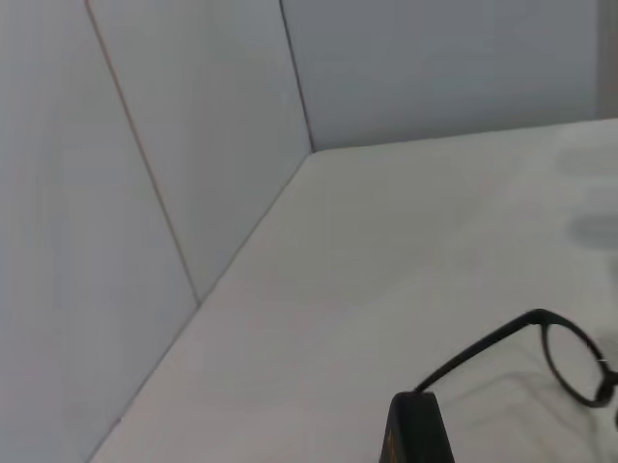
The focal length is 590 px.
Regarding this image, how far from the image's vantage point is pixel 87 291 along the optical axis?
41.8 centimetres

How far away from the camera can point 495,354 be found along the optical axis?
42.3 centimetres

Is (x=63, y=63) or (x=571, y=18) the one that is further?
(x=571, y=18)

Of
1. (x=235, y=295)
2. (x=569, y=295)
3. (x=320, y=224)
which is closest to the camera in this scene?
(x=569, y=295)

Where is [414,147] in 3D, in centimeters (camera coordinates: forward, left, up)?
(79.6, -15.2, 11.8)

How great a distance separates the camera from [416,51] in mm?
769

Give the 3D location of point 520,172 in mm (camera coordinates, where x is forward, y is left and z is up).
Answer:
(660, -243, 69)

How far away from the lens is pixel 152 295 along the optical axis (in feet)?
1.61

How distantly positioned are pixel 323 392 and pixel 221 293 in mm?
184

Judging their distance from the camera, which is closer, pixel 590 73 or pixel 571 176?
pixel 571 176

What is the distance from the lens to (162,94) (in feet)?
1.67

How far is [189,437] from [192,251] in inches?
7.35

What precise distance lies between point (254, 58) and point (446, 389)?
0.45 m

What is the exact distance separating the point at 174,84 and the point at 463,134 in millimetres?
440

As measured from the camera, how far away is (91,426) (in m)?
0.42

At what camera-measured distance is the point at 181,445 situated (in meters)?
0.41

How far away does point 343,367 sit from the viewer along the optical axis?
17.49 inches
